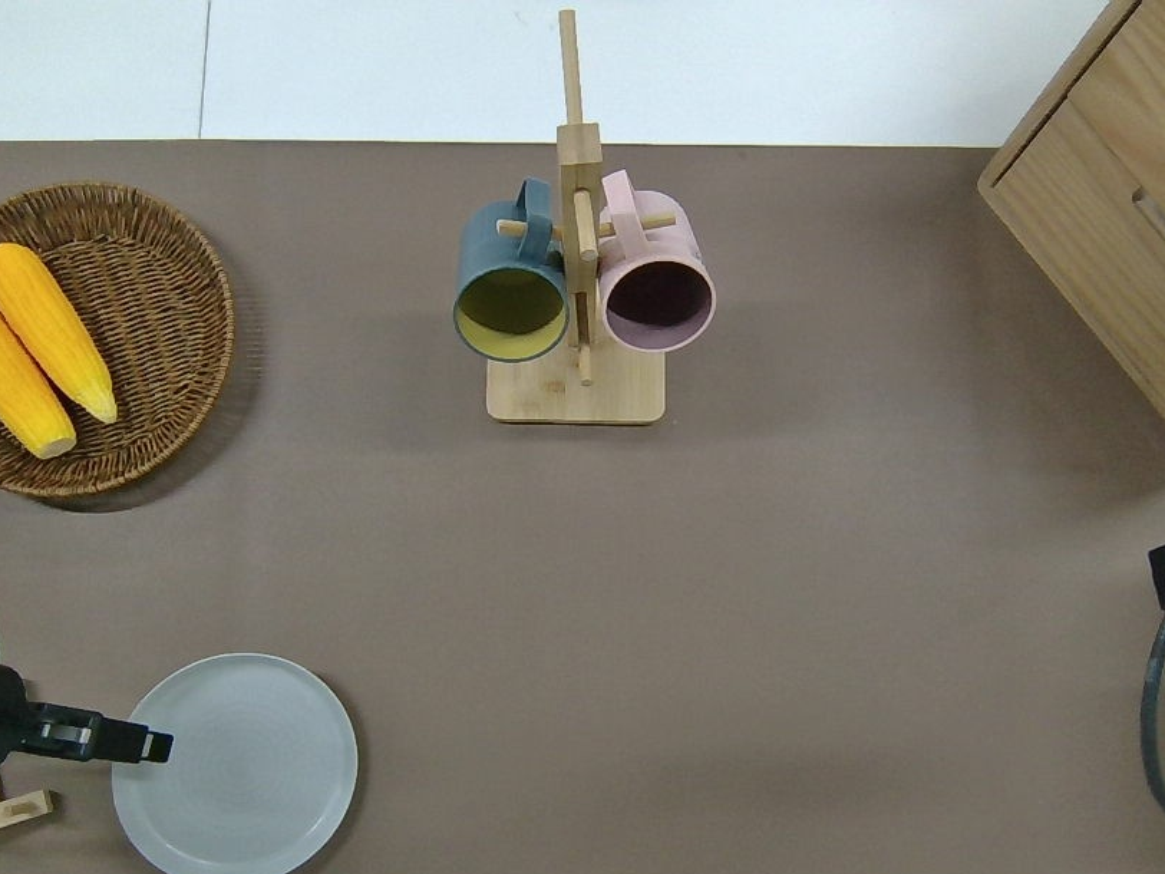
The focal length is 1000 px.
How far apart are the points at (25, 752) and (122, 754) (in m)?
0.060
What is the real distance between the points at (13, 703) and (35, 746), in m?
0.044
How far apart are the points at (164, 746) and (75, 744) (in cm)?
9.0
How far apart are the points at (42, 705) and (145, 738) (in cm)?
7.2
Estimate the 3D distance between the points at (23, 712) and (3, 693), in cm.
1.8
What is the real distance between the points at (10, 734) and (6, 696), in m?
0.024
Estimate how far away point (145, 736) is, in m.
0.711
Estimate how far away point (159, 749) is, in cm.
72.3
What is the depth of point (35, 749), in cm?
66.6
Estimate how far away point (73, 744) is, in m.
0.641
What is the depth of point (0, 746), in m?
0.633
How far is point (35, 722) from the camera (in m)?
0.650
